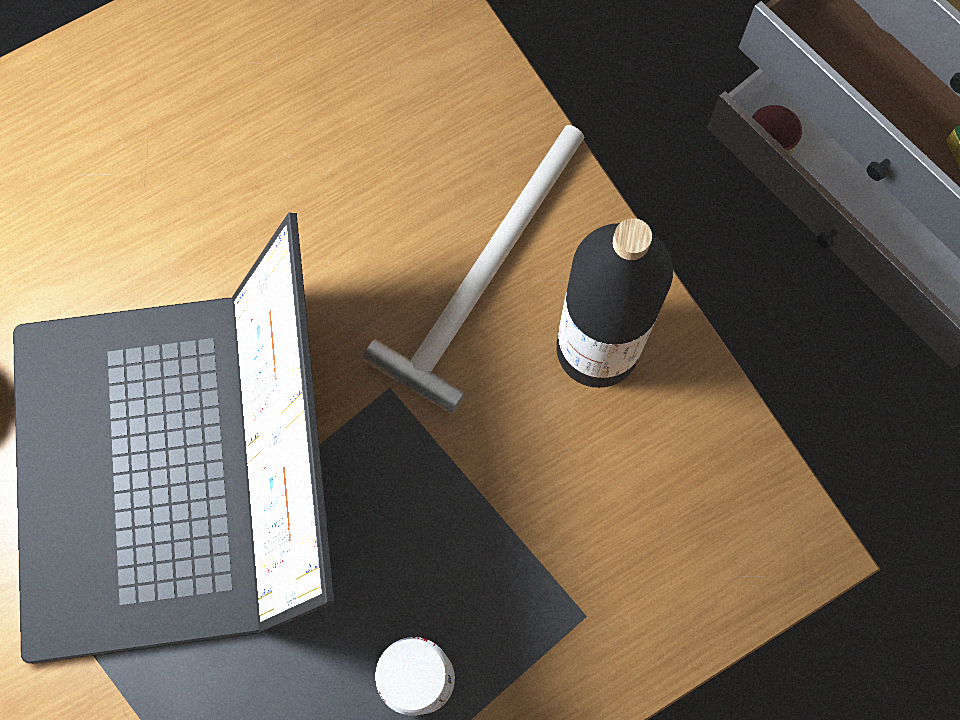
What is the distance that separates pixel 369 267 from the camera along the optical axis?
1276 millimetres

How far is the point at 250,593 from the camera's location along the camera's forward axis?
1167 millimetres

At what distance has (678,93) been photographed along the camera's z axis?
2.10 metres

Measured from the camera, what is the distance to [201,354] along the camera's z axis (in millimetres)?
1236

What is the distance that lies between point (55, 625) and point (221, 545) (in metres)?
0.18

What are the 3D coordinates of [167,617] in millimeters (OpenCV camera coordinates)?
(-307, 253, 1161)

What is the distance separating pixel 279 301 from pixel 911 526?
3.997 feet

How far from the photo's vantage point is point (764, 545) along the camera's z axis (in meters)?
1.19

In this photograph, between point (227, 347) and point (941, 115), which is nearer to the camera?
point (227, 347)

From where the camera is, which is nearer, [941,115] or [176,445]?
[176,445]

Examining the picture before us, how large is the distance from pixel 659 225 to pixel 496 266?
32.91 inches

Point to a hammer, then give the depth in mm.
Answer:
(473,286), 1243 mm

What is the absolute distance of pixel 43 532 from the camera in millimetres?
1185

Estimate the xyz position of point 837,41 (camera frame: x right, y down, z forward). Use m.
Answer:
(0.515, -0.459, 1.703)

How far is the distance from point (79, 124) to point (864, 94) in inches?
41.83

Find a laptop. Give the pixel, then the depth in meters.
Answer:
(170,470), 1.201 meters

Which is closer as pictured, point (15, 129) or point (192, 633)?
point (192, 633)

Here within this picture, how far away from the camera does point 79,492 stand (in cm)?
119.6

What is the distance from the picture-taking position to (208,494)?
1.20 meters
